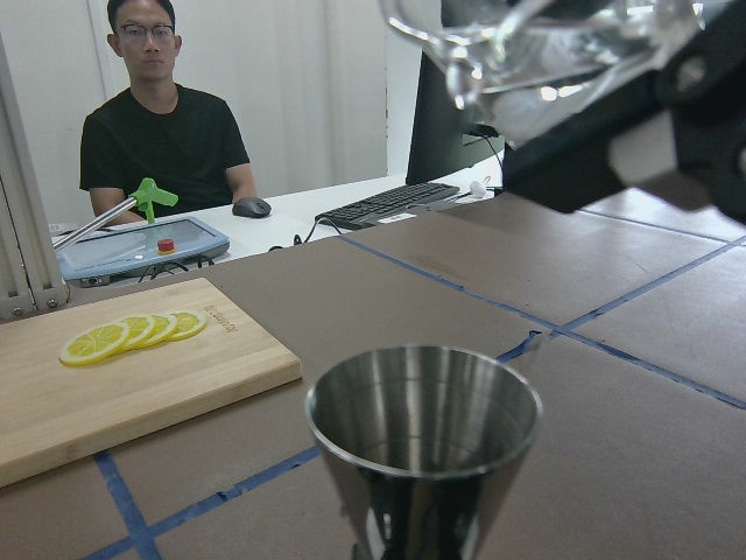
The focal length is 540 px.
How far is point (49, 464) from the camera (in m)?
0.355
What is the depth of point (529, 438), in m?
0.180
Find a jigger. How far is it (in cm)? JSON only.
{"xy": [423, 431], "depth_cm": 22.0}
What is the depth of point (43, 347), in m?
0.477
